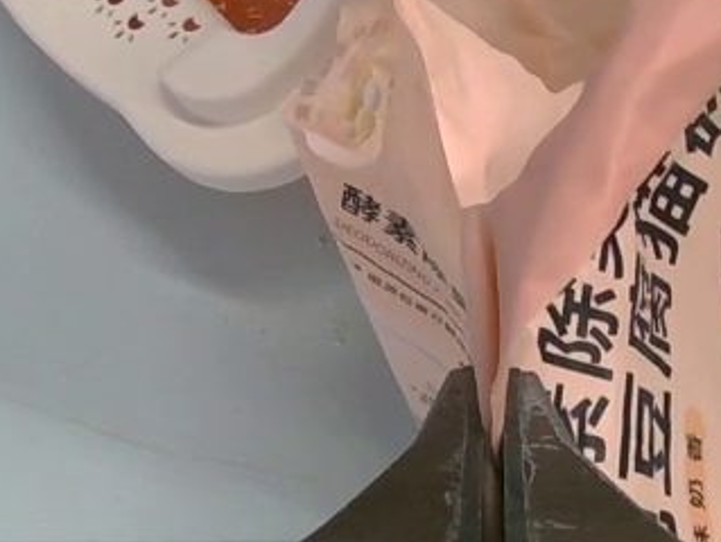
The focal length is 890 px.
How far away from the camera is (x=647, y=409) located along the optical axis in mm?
213

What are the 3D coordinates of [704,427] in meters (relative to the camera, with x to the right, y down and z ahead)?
(0.095, 0.044, 0.234)

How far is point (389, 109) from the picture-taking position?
17.5 cm

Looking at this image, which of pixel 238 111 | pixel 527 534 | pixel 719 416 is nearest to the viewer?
pixel 527 534

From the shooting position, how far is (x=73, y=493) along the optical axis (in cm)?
45.9

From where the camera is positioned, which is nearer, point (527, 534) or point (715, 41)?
point (527, 534)

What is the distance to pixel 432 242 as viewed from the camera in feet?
0.532

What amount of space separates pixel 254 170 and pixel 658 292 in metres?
0.170

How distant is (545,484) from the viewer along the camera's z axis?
92 millimetres

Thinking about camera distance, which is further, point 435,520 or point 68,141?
point 68,141

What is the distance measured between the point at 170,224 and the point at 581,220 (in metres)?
0.380

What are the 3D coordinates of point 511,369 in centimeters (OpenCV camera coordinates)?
(2.3, 1.5, 12.9)

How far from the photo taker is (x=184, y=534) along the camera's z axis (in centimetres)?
43.6

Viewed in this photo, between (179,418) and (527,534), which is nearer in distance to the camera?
(527,534)

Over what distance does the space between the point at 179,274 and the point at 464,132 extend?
0.320 m

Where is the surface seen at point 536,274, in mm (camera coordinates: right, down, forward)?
(25, 0, 121)

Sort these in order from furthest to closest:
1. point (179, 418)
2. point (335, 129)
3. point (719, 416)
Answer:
point (179, 418)
point (719, 416)
point (335, 129)

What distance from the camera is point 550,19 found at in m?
0.198

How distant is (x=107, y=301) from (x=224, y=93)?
0.184 metres

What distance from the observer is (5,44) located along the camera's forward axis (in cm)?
53.8

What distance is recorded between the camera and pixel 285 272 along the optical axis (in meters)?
0.448

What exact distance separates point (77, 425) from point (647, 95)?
16.12 inches
